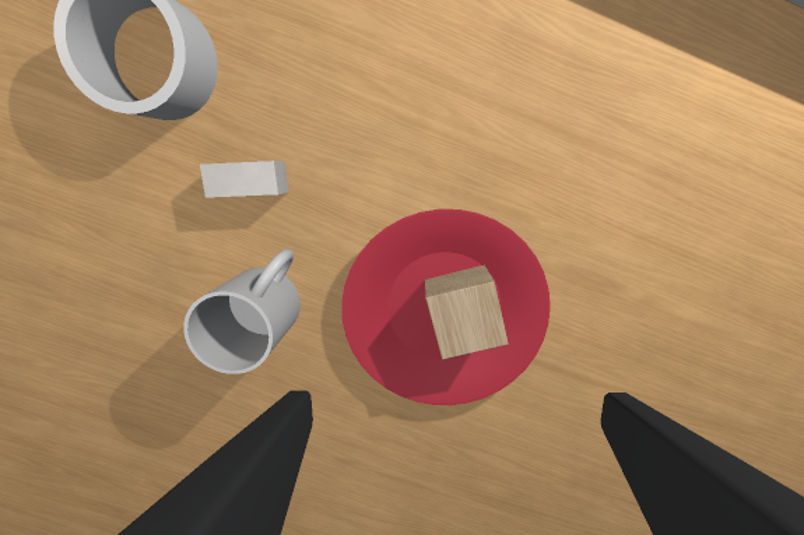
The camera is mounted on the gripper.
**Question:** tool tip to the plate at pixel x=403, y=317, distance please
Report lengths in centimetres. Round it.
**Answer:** approx. 28 centimetres

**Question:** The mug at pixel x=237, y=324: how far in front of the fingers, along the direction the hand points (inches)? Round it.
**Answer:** approx. 10 inches

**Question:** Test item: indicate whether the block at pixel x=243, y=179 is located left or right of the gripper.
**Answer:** left

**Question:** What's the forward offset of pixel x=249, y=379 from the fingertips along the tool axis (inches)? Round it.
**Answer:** approx. 10 inches

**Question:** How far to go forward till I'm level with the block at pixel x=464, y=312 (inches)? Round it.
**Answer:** approx. 8 inches

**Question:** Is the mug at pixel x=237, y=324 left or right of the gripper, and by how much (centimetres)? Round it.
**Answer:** left 18 centimetres

